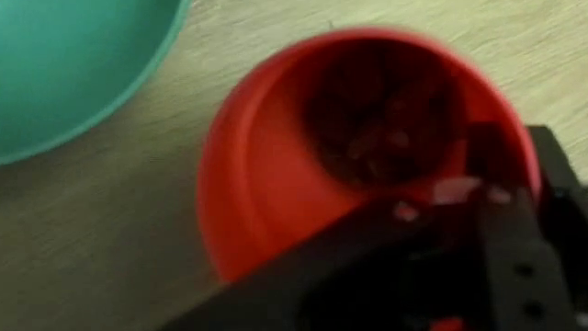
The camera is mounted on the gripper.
**Depth reading at the surface at x=527, y=119, in cm? Format: JSON**
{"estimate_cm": 40.0}

**How far is the surface at x=587, y=179 located from the surface at x=149, y=284, in cm? Format: JSON**
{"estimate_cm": 28.7}

**Which has more distance from the camera: the surface at x=478, y=193 or the surface at x=498, y=269? Format: JSON**
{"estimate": "surface at x=478, y=193"}

**Please tell me the depth of the surface at x=187, y=46 as seen from the camera. In cm, please. Format: JSON**
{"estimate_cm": 31.1}

**I want the one farther from the camera, the surface at x=587, y=179 or the surface at x=538, y=308. Format: JSON**
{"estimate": "surface at x=587, y=179"}

**The surface at x=149, y=284: more than 65 cm from the lens or not? Format: JSON**
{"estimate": false}

**Based on this photo, what's the distance between the surface at x=498, y=269 and the surface at x=538, y=308, in cm? Format: JSON**
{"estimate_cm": 1.0}

